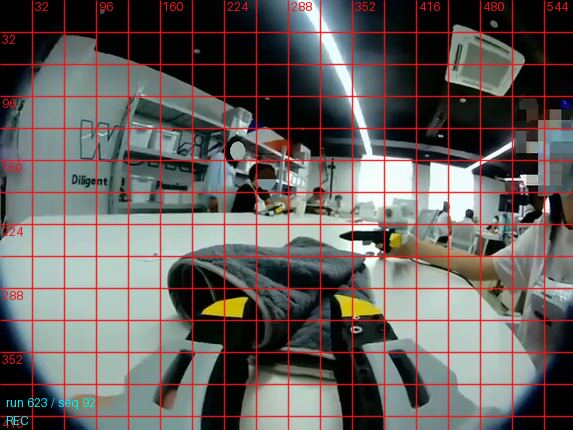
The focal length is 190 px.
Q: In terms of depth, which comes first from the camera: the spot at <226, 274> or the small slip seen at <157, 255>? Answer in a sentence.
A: Between the spot at <226, 274> and the small slip seen at <157, 255>, the one that comes first in depth is the spot at <226, 274>.
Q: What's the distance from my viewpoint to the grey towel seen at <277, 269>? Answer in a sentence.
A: The estimated depth of the grey towel seen at <277, 269> from the camera is 17.6 cm.
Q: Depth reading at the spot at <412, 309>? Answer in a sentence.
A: The scene depth at the spot at <412, 309> is 20.1 cm.
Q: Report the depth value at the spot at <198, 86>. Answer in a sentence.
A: The camera sees the spot at <198, 86> at a depth of 233.7 cm.
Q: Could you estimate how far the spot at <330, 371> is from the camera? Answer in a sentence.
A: As far as I can tell, the spot at <330, 371> is 10.3 cm from the camera.
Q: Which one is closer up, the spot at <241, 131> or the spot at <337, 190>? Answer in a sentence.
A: For the spot at <241, 131> versus the spot at <337, 190>, closer to the camera is the spot at <241, 131>.
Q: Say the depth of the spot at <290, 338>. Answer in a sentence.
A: The z-distance from the camera to the spot at <290, 338> is 13.1 cm.
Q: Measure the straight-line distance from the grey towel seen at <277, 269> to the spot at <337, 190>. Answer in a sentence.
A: The estimated distance from the spot at <337, 190> to the grey towel seen at <277, 269> is 607.3 cm.
